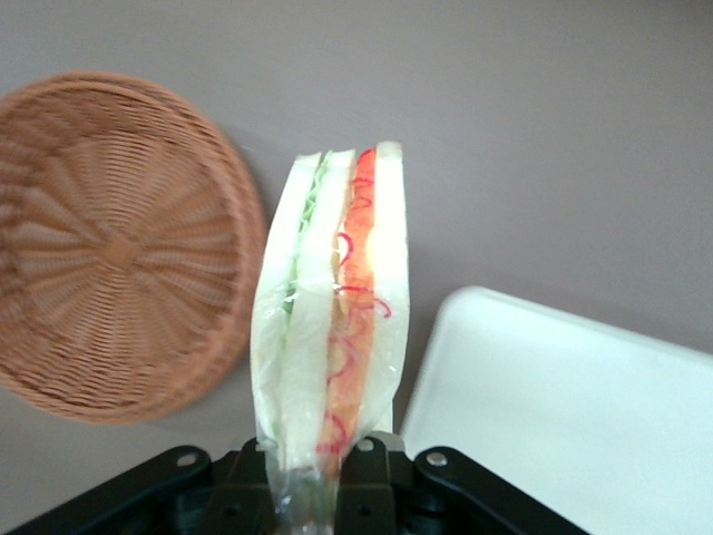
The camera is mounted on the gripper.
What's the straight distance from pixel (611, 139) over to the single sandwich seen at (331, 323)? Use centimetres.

36.1 centimeters.

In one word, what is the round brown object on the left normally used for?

Holding

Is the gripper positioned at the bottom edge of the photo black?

Yes, the gripper is black.

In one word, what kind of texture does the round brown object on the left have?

Woven

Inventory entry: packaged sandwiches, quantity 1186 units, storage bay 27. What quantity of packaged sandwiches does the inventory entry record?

The inventory entry records a quantity of 1186 units.

